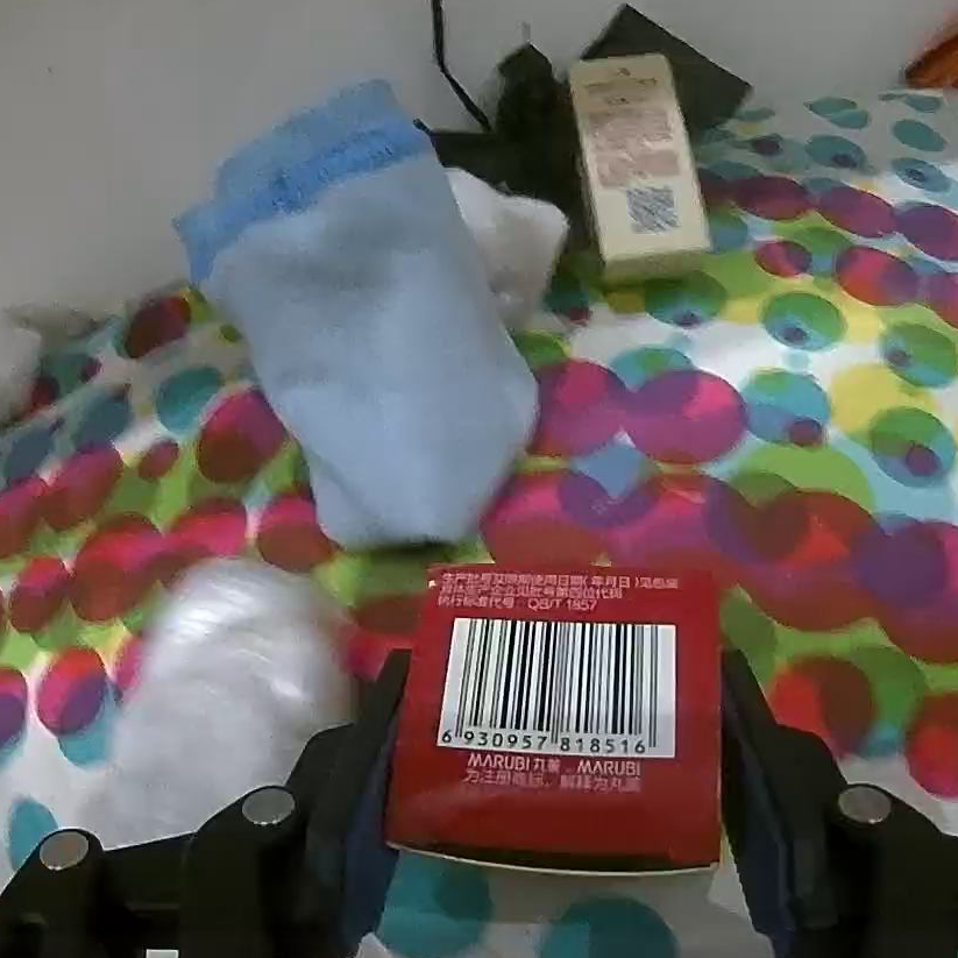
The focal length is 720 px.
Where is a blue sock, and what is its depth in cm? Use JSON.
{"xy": [334, 243], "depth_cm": 12.9}
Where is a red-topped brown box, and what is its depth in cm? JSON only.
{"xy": [560, 701], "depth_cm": 9.3}
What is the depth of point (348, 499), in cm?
15.0
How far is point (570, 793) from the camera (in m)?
0.086
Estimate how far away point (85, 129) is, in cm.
17.3
